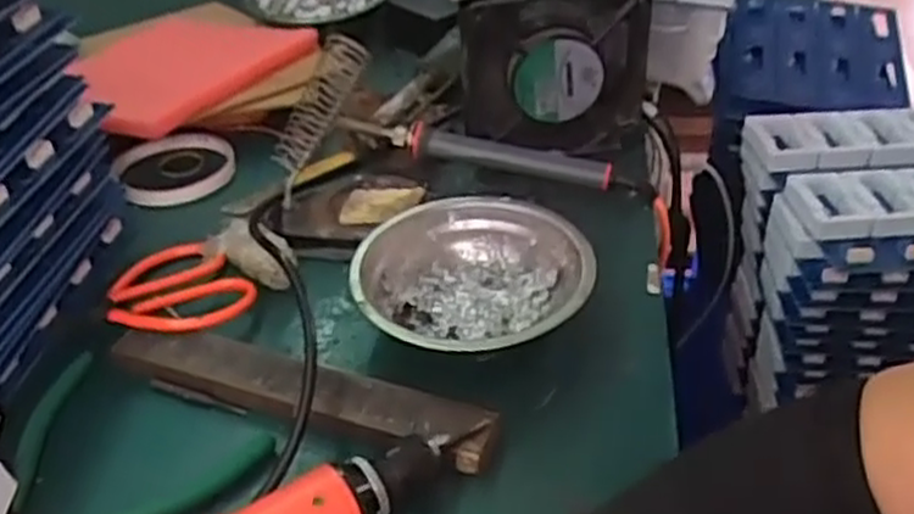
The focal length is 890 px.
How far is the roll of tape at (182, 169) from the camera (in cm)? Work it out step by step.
Endpoints: (122, 185), (235, 153)
Actual span: about 8.2 cm
Span in the image = sqrt((235 - 122)^2 + (185 - 153)^2) = 117 px
Distance from the camera = focal length * actual span / span in the image = 890 * 8.2 / 117 = 62.4 cm
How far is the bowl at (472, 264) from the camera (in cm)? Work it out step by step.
Endpoints: (349, 274), (596, 274)
Actual span: about 13.5 cm
Span in the image = 596 - 349 = 247 px
Distance from the camera = focal length * actual span / span in the image = 890 * 13.5 / 247 = 48.6 cm
